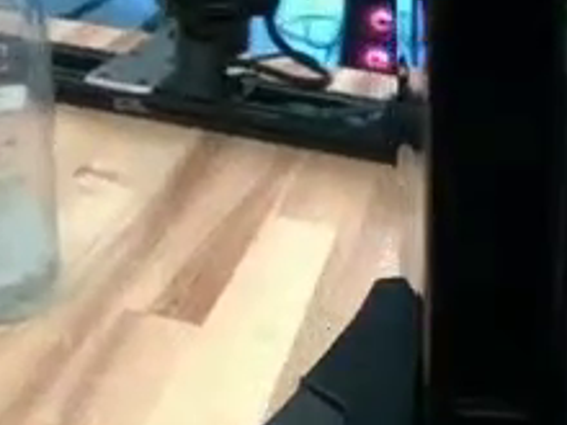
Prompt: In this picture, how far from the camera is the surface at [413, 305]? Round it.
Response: 9 centimetres

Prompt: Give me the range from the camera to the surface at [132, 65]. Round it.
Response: 69 centimetres

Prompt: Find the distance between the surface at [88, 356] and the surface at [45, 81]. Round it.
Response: 13 centimetres

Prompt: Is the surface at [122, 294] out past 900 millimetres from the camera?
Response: nope

